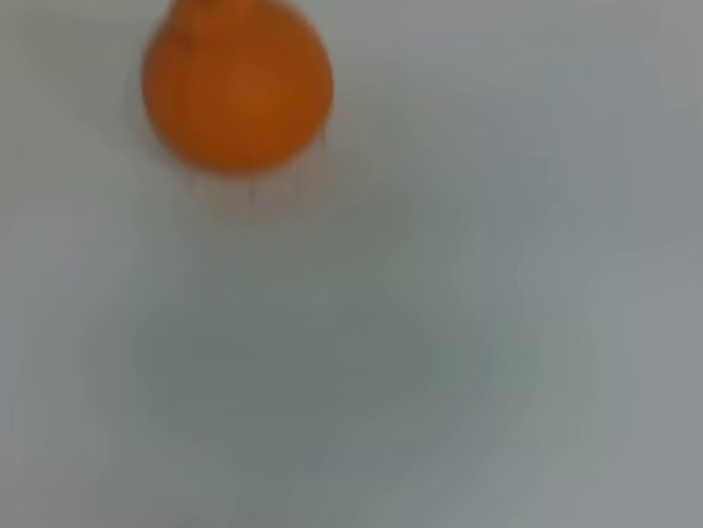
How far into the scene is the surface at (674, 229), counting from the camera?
48.0 centimetres
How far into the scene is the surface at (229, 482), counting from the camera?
39.0 centimetres
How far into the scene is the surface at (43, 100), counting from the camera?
51.2 centimetres
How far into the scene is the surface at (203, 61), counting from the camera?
44.0 centimetres
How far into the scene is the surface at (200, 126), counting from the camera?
44.8 centimetres
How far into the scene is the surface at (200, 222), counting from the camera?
46.9 centimetres
